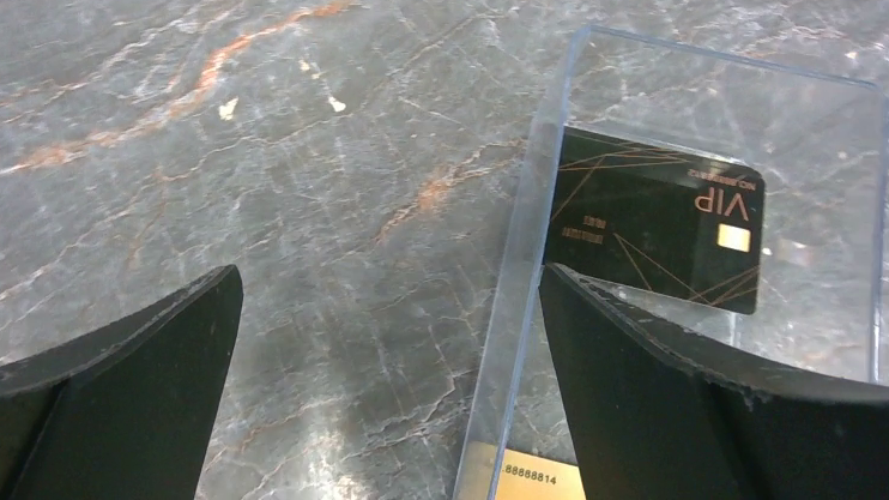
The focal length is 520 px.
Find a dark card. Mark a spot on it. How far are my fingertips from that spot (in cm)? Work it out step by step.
Where the fingertips would meet: pixel (390, 278), depth ≈ 14.9 cm
Dark card: pixel (655, 227), depth ≈ 19.7 cm
Forward = object depth - fingertip depth = 19.7 - 14.9 = 4.8 cm
Right of the fingertips ≈ 10.0 cm
Down from the fingertips ≈ -1.4 cm
Straight-line distance = √(forward² + right² + down²) = √(4.8² + 10.0² + (-1.4)²) = 11.2 cm
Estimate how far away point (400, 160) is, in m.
0.22
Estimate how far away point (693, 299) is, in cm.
19.5
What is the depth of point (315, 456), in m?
0.19
